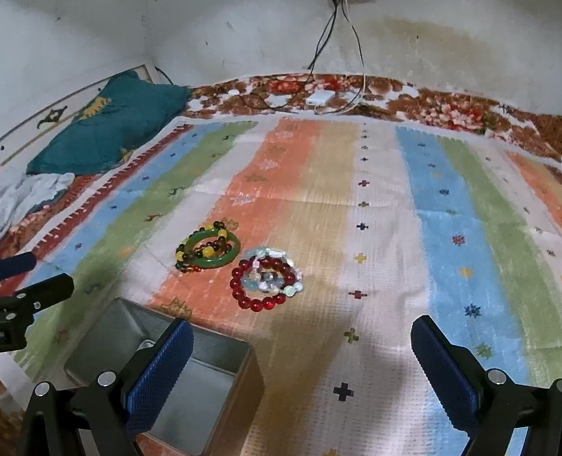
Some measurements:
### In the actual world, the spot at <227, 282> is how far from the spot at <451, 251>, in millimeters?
Best guess: 287 millimeters.

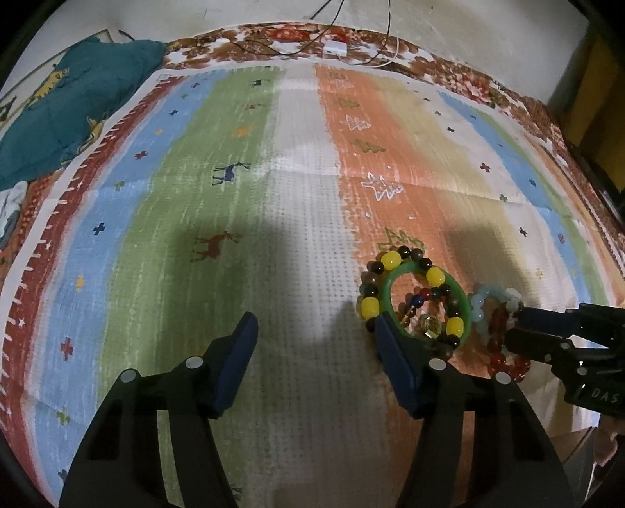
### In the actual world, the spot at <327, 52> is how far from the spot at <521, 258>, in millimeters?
Best guess: 672 millimeters.

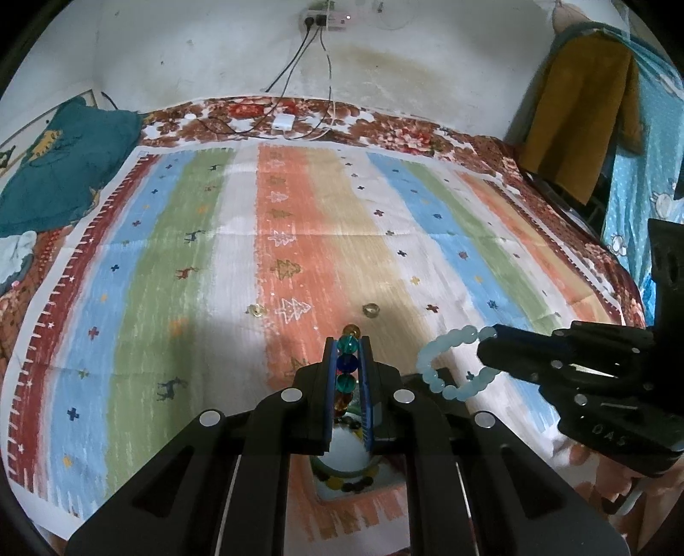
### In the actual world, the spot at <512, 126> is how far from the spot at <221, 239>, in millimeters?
Best guess: 1563 millimeters.

